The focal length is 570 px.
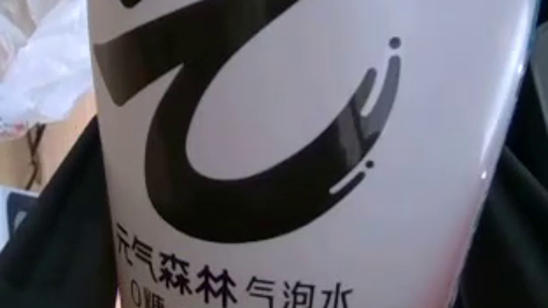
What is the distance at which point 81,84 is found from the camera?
509 millimetres

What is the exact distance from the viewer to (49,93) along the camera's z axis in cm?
48.6

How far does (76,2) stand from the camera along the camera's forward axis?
1.765 feet

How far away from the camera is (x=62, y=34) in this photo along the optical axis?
1.741 ft

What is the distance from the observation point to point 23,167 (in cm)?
59.7

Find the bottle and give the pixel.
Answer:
(316,90)
